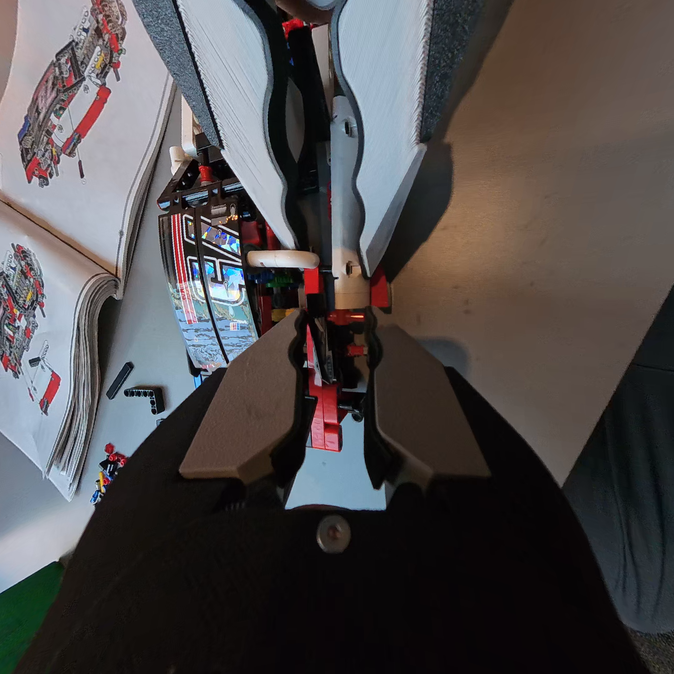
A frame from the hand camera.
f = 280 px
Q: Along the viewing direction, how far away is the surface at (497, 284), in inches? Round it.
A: The camera is 6 inches from the surface at (497, 284).
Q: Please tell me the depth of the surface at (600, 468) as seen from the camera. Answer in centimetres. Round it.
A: 25 centimetres, roughly.
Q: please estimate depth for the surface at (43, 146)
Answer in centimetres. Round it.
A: That's 25 centimetres.
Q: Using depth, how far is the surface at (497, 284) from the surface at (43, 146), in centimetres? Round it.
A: Straight line: 39 centimetres.
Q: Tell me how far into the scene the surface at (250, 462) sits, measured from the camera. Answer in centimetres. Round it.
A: Roughly 7 centimetres from the viewpoint.
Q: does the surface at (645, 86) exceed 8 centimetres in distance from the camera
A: yes
